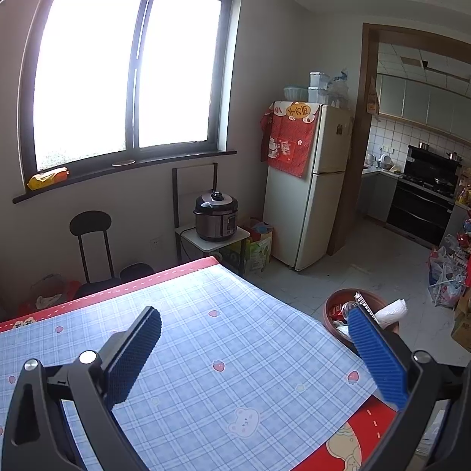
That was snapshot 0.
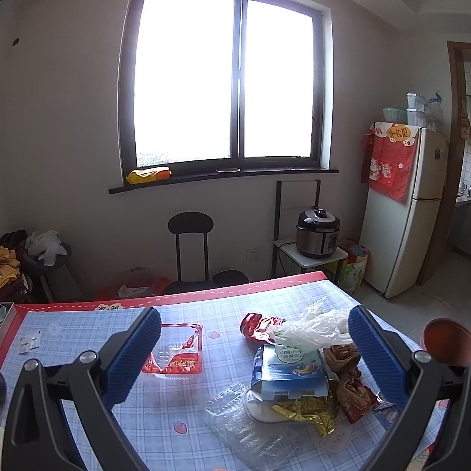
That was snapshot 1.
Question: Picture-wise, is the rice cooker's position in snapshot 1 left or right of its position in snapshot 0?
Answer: Right

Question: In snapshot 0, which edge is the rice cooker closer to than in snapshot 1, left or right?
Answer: Left

